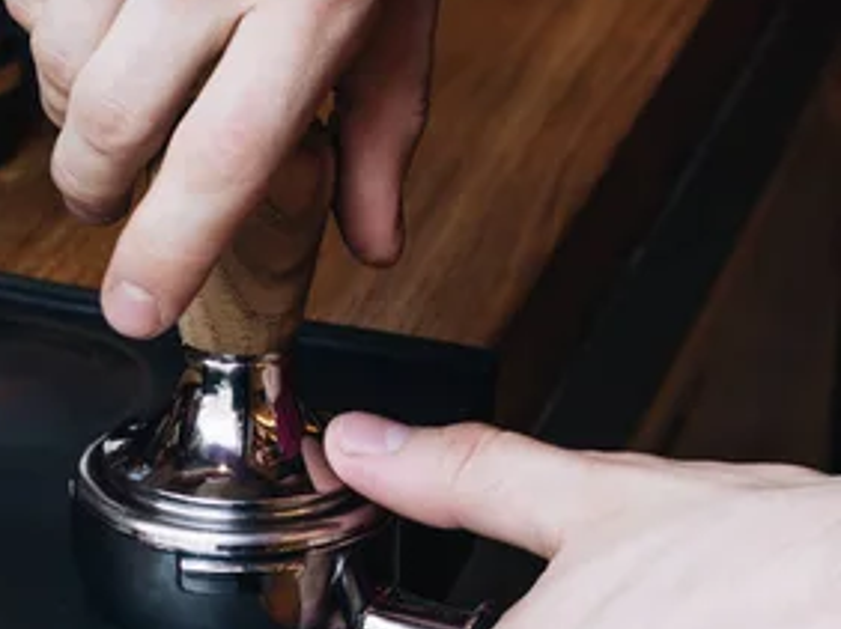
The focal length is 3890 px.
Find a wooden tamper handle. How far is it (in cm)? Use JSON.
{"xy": [269, 260], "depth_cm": 78.9}
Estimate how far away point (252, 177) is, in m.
0.770
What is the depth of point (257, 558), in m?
0.792
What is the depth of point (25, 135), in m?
1.048
